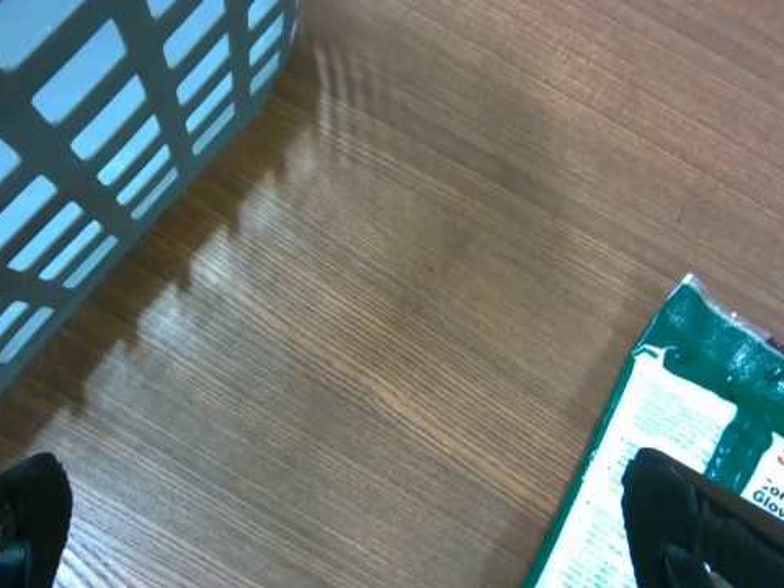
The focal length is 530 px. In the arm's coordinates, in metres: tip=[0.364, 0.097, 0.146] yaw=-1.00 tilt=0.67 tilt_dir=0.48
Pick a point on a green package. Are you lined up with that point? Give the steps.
Green package: pixel (726, 400)
Going straight down, the gripper lands at: (322, 436)
Error right in the image ~ 0.196 m
Error up in the image ~ 0.018 m
Image right, in the arm's axes = (cos(yaw), sin(yaw)) = (cos(-1.00), sin(-1.00)) = (0.540, -0.841)
Image up, in the arm's axes = (-sin(yaw), cos(yaw)) = (0.841, 0.540)
Move = error right * image right + error up * image up = 0.196 * (0.540, -0.841) + 0.018 * (0.841, 0.540) = (0.121, -0.155) m
Goal = tip + move = (0.364, 0.097) + (0.121, -0.155) = (0.485, -0.058) m
Length of the move = sqrt(0.121**2 + (-0.155)**2) = 0.197 m
Lined up (within 0.02 m)? 0.197 >= 0.02, so no
